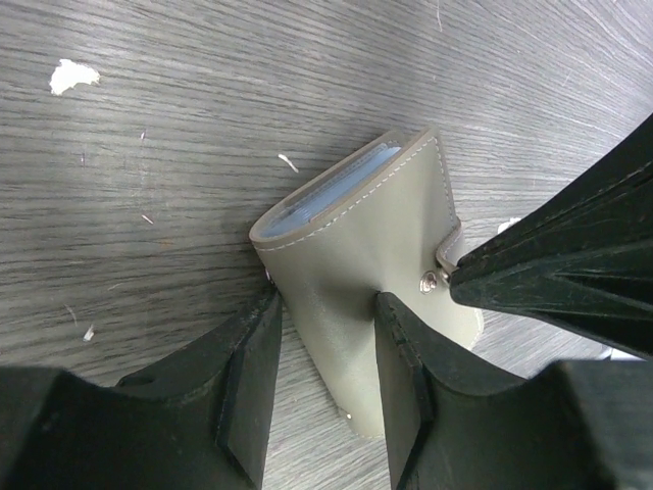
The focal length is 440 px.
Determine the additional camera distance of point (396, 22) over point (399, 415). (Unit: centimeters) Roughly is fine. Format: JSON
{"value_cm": 7}
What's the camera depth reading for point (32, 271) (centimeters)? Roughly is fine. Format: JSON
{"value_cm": 10}
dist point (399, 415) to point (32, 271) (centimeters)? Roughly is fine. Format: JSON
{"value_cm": 9}
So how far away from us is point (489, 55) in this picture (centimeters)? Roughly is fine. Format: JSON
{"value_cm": 21}
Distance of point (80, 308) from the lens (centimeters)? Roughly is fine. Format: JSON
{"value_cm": 11}
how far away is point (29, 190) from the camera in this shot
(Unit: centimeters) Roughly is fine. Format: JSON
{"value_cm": 10}
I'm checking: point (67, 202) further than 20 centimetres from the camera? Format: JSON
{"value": false}
